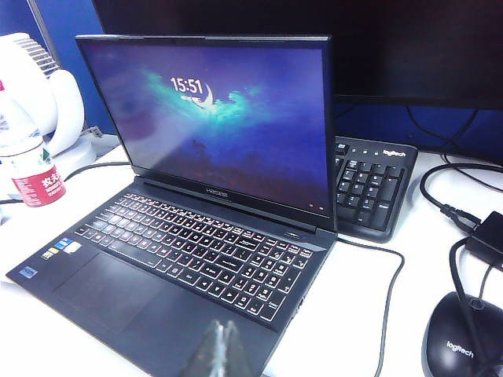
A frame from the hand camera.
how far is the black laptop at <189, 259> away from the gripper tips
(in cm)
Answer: 36.0 centimeters.
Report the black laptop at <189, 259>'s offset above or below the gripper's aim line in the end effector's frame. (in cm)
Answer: 22.7 centimeters down.
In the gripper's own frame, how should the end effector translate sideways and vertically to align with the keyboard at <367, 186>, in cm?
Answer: 15.3 centimeters to the right / 17.2 centimeters down.
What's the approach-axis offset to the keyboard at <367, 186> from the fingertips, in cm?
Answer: 35.7 centimeters.
